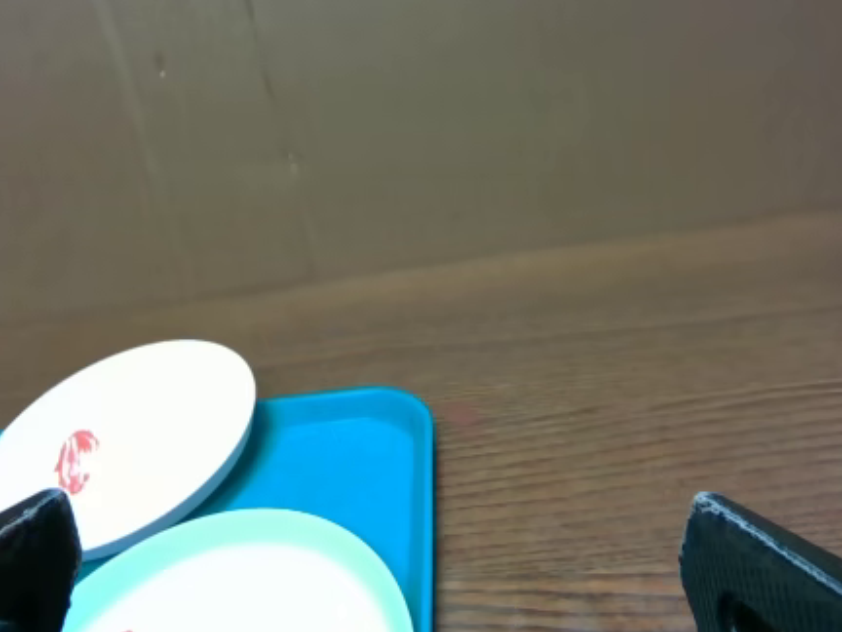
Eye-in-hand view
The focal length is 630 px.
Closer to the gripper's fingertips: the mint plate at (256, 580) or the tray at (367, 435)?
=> the mint plate
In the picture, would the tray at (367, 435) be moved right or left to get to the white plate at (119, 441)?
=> left
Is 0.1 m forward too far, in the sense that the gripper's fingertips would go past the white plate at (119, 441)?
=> no
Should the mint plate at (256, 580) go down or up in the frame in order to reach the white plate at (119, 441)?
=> up
